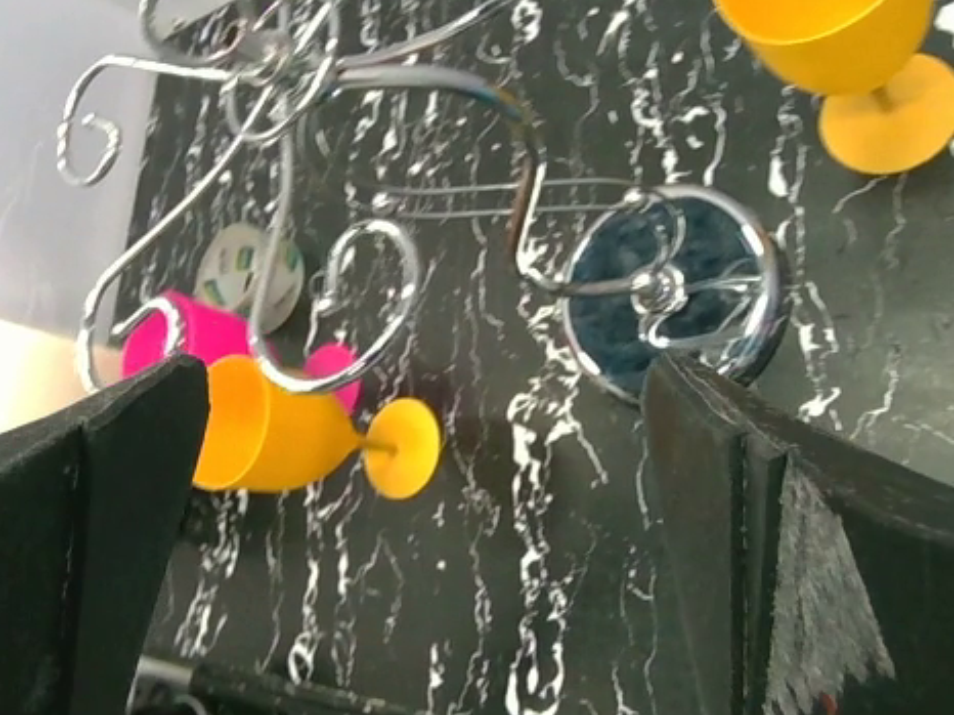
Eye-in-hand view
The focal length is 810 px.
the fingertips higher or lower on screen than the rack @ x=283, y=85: lower
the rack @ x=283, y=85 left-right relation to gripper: left
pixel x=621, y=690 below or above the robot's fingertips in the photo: below
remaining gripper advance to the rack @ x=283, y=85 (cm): 13.8
